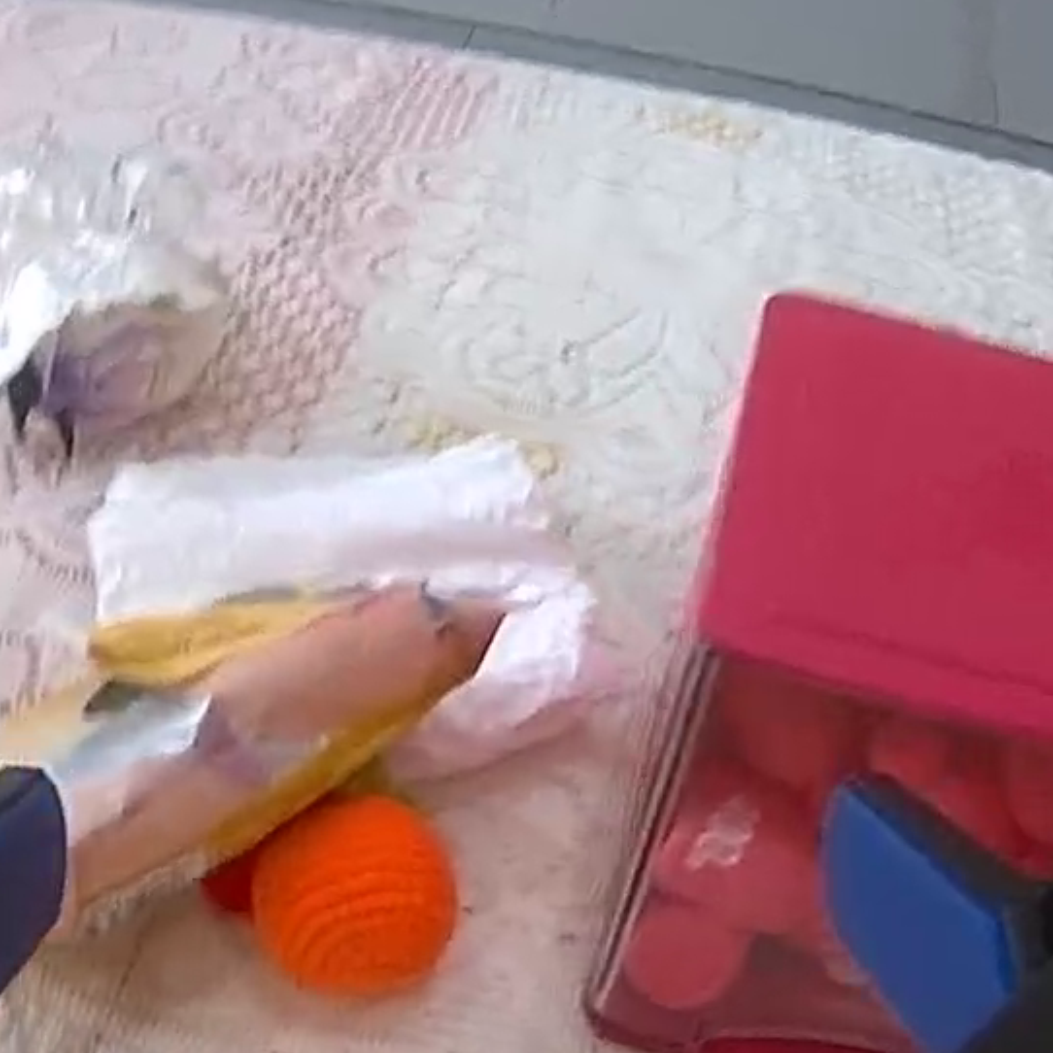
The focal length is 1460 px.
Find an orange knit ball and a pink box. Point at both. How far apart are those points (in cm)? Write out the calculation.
Orange knit ball: at (356, 896), depth ≈ 26.9 cm
Pink box: at (997, 671), depth ≈ 21.6 cm
Offset in the image plane ≈ 11.5 cm
Depth offset = 26.9 - 21.6 = 5.3 cm
Straight-line distance = √(offset in the image plane² + depth offset²) = √(11.5² + 5.3²) = 12.7 cm
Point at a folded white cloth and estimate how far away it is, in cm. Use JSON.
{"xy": [335, 529], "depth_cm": 36.6}
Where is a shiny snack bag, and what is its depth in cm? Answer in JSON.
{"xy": [239, 750], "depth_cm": 25.9}
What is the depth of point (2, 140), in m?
0.570
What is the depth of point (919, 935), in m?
0.109
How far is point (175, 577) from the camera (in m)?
0.350
